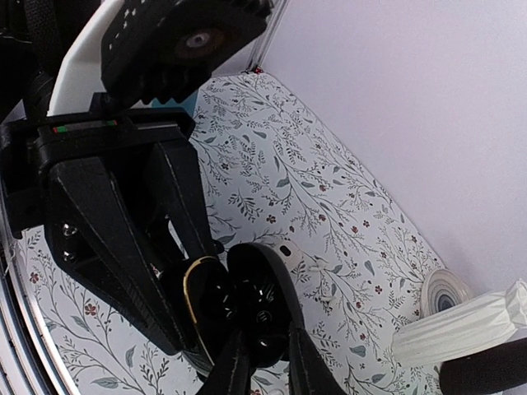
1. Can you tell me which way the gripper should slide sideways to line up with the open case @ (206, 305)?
left
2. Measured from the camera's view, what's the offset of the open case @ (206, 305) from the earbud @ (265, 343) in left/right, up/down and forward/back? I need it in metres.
left by 0.020; up by 0.012; forward by 0.004
